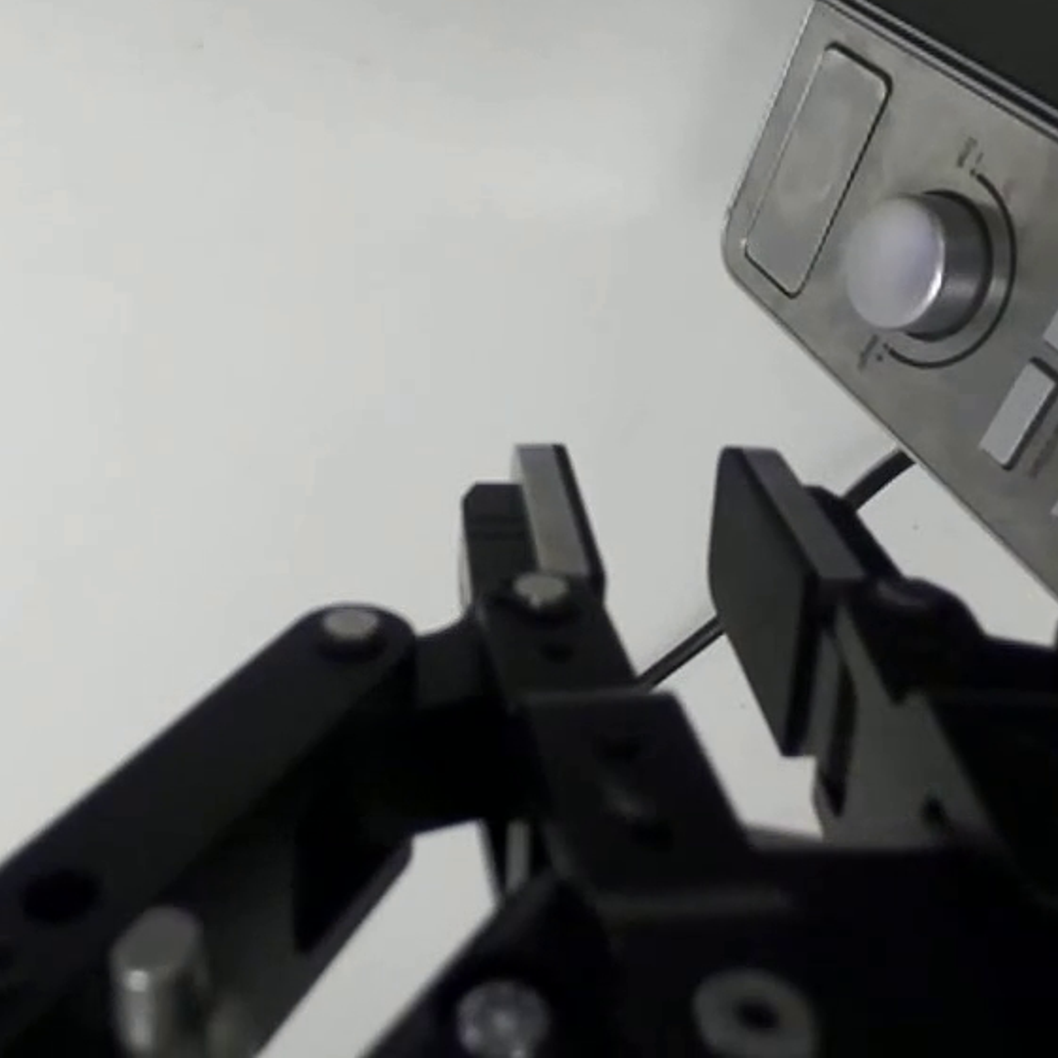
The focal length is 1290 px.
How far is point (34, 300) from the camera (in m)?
0.321
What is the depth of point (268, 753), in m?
0.101
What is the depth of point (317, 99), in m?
0.314
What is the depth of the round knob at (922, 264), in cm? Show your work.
Real span ~ 3.1 cm
Endpoints: (843, 264), (991, 264)
Apparent span = 991 - 843 = 148 px
Depth = focal length * real span / apparent span = 1290 * 3.1 / 148 = 27.0 cm
